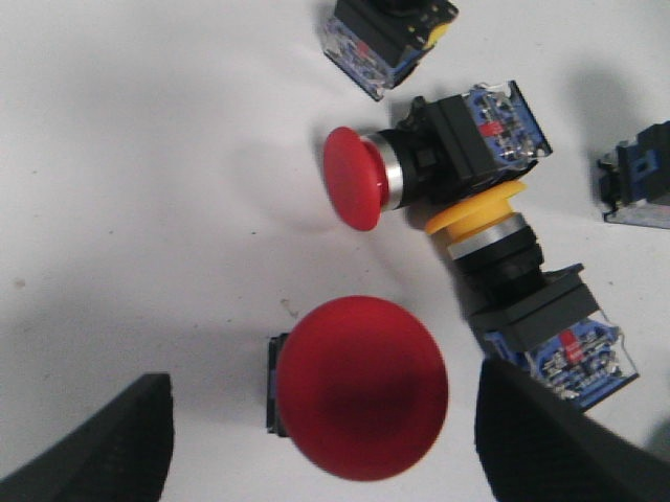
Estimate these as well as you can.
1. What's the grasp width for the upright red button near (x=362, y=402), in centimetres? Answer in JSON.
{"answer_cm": 3.9}
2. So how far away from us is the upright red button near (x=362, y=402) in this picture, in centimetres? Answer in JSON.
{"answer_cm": 11.0}
